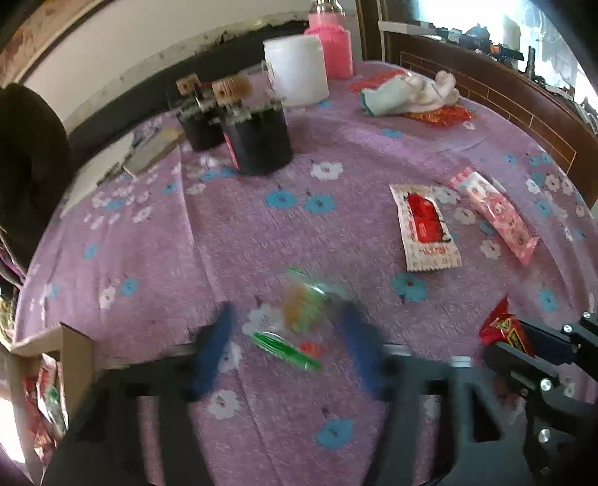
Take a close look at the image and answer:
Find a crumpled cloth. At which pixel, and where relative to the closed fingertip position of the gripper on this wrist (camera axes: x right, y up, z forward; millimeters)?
(407, 94), offset (135, 204, 61)

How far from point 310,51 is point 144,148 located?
0.30m

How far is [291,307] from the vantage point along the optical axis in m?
0.13

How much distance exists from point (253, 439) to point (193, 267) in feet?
0.39

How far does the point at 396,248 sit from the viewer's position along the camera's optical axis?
136mm

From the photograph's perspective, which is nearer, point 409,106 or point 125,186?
point 409,106

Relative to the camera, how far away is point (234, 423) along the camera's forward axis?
0.308 ft

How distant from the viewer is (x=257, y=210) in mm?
174

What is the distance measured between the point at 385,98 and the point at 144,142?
1.277 feet

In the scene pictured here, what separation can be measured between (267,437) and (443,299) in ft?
0.41

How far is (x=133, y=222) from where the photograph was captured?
0.667 feet

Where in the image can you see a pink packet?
[497, 217]

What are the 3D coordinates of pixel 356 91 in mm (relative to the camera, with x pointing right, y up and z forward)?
(103, 229, 276)

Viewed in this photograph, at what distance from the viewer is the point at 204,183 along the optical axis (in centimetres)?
20.7

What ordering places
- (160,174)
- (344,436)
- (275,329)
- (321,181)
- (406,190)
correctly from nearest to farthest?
(344,436) < (275,329) < (406,190) < (321,181) < (160,174)

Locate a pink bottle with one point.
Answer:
[331,45]

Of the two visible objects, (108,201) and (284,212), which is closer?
(284,212)

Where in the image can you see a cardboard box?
[75, 348]

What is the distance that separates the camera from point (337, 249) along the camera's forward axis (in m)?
0.14

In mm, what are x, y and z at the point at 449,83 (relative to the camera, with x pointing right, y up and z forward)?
(189, 189, 168)

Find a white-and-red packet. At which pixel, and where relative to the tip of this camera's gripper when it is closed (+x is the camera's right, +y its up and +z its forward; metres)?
(426,228), offset (0.090, 0.045, -0.001)

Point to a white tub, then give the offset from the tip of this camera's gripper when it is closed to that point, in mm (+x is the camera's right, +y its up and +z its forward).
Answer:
(295, 71), offset (11, 261, 108)

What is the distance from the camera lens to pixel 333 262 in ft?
0.46
